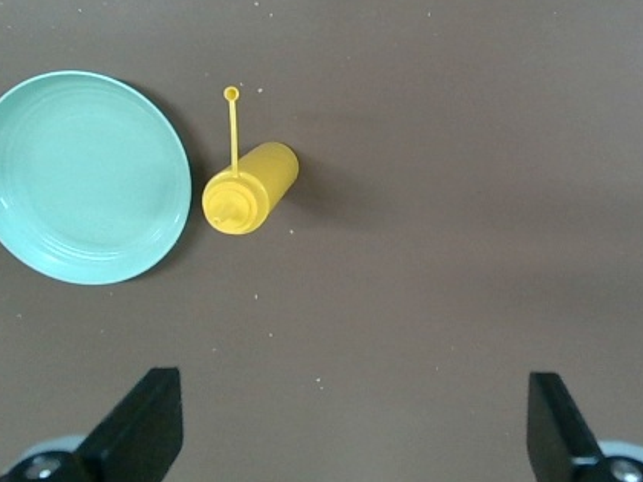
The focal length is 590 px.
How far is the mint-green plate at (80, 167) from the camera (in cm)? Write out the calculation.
Real size ≈ 19.8 cm
Edge pixels: (1, 98), (161, 258)
Size in the image = √((161 − 1)² + (258 − 98)²) = 226 px
Distance = focal length × real size ÷ size in the image = 590 × 19.8 ÷ 226 = 51.7 cm
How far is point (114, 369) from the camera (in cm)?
59.6
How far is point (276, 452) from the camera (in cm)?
61.5
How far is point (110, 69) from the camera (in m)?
0.540
